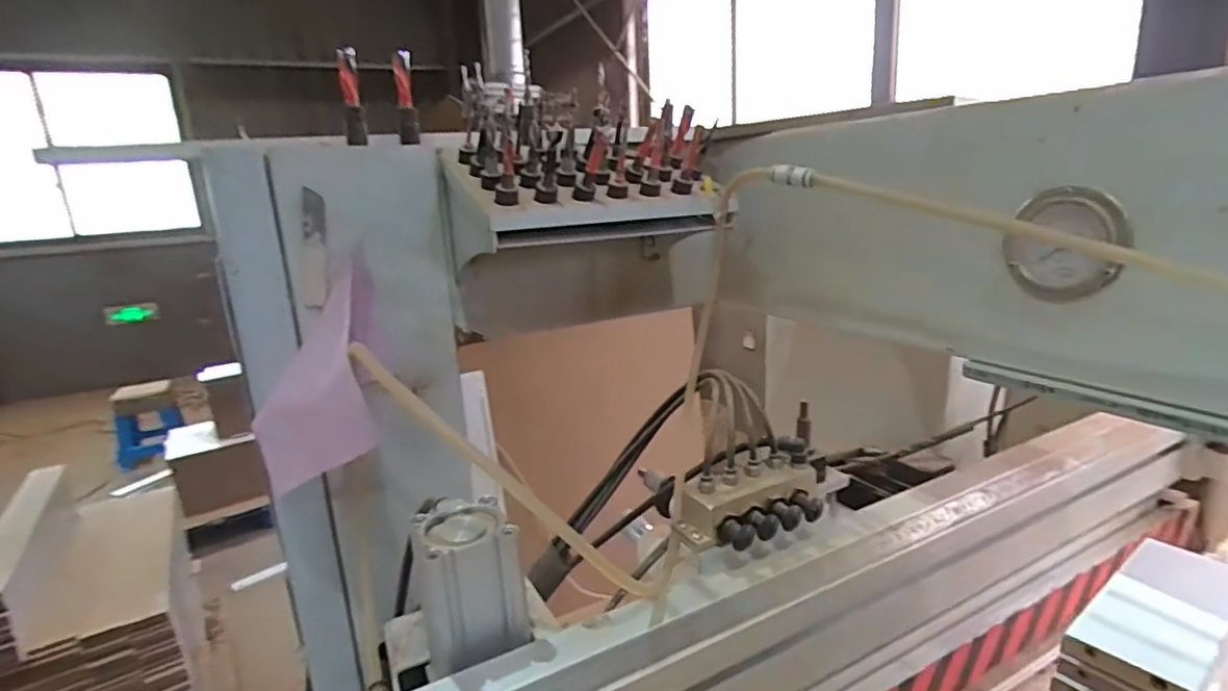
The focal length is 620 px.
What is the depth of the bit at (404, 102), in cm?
61.8
